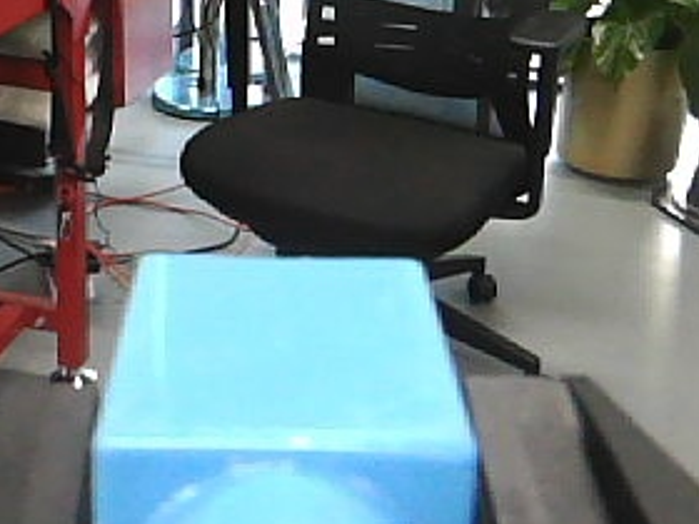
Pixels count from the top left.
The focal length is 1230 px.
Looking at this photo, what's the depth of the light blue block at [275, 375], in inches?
3.8 in.

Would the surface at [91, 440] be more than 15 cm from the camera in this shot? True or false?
False.

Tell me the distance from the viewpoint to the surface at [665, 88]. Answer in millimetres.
3155 mm.

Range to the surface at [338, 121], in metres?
2.274 m.

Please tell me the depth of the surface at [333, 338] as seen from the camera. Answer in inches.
4.1 in.

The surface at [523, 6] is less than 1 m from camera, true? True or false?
False.

